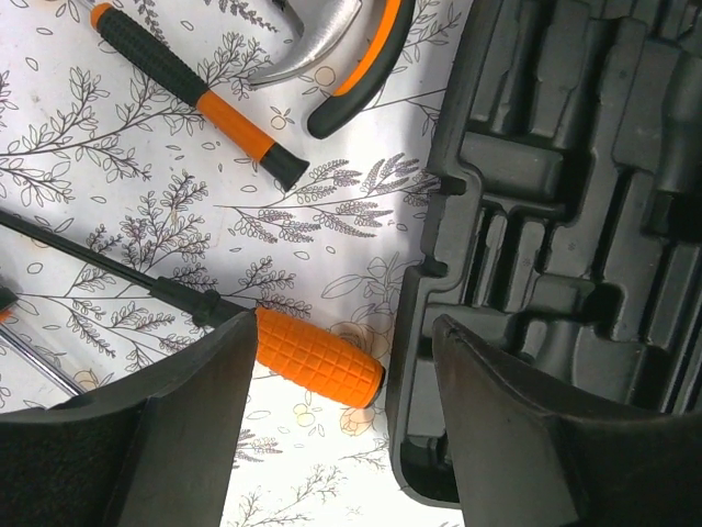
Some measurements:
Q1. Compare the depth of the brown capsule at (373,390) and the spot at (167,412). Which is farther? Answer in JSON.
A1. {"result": null}

Q2. is there an orange-gripped driver here
Answer in JSON.
A2. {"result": true}

Q3. At which pixel can you see a black-and-orange screwdriver, and how far away, in inches? Answer in JSON.
A3. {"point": [197, 93], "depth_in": 6}

